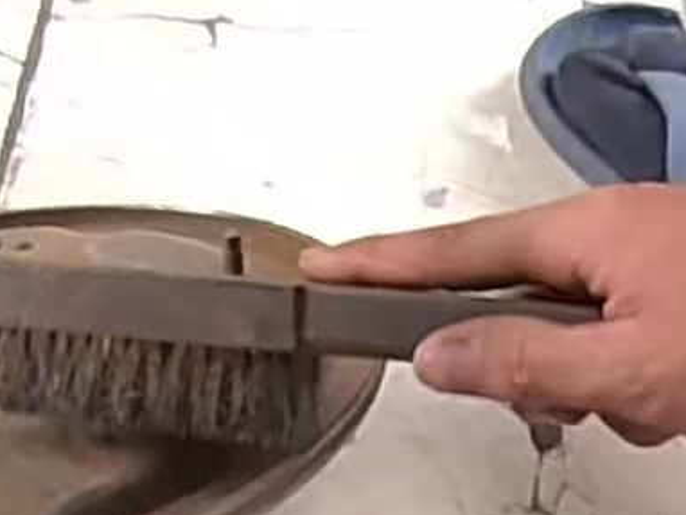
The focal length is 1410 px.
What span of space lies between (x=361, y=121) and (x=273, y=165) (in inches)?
1.86

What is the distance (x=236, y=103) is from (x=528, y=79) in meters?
0.134

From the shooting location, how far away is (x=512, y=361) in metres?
0.344

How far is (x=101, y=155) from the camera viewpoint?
0.640m

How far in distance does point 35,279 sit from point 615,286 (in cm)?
15.1

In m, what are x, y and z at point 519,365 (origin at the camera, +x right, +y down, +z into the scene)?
(0.042, 0.026, 0.343)

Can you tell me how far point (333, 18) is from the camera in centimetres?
69.0

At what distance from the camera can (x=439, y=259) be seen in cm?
37.0

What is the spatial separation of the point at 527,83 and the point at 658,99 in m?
0.063

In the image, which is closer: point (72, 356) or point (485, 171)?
point (72, 356)

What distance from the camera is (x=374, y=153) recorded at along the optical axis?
0.649m

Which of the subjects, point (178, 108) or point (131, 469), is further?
point (178, 108)

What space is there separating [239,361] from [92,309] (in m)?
0.042

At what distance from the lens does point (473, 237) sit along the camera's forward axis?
367 mm

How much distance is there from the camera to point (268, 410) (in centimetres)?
37.4

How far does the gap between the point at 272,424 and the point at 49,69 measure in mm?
338

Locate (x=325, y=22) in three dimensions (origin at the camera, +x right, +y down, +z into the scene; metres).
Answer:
(-0.009, -0.112, 0.688)

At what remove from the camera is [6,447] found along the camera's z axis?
399mm

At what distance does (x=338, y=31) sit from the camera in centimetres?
68.6

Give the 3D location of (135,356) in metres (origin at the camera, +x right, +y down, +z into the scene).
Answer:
(-0.056, 0.027, 0.380)

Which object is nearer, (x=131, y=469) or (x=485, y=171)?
(x=131, y=469)
